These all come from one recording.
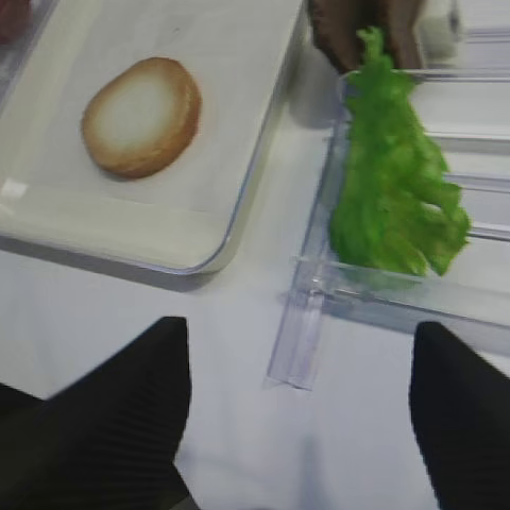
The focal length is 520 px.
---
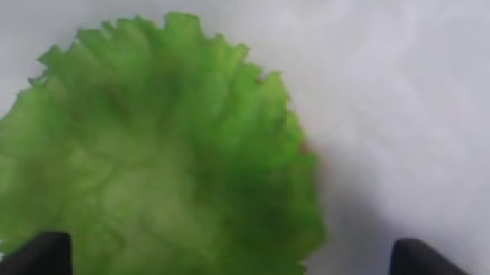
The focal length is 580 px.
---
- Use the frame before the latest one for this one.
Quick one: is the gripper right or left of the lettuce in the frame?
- left
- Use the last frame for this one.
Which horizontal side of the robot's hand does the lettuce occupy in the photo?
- left
